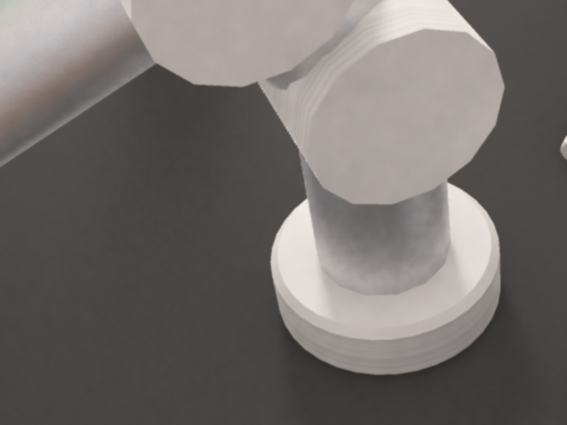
lens-to-point (432, 280) distance (mm): 593
distance from camera to point (493, 274) (mm): 595
straight-line distance point (428, 215) to point (233, 280) (mm): 138
